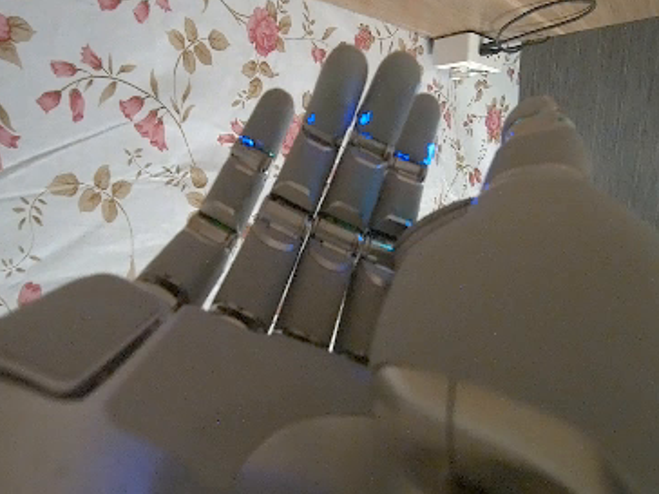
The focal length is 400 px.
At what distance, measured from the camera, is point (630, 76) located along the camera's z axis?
1647mm

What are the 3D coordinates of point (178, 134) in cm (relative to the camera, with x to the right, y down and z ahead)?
(-16.6, -11.3, 43.5)

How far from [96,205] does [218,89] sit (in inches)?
7.03

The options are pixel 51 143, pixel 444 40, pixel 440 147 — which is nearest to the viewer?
pixel 51 143

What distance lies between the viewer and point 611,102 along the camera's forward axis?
5.594 ft

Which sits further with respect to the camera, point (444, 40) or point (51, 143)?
point (444, 40)

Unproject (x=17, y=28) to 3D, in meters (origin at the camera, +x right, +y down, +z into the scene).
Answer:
(-0.262, -0.169, 0.328)

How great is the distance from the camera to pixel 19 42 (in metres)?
0.330

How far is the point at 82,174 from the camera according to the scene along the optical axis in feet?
1.240

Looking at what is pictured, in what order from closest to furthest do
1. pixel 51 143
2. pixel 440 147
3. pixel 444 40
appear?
pixel 51 143 < pixel 444 40 < pixel 440 147

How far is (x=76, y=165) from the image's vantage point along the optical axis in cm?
37.3

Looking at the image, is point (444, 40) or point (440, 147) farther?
point (440, 147)

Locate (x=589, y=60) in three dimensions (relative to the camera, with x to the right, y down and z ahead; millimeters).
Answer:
(1094, -726, 1739)

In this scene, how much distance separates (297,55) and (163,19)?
0.177m

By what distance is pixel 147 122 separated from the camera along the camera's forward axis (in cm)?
41.1

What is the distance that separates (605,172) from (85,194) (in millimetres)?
1974

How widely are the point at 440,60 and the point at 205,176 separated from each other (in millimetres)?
504

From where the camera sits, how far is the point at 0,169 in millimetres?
335

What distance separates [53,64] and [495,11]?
22.74 inches

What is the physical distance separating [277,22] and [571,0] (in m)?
0.403

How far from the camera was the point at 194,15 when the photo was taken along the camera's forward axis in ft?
1.403

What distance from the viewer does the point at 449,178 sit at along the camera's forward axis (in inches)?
33.31
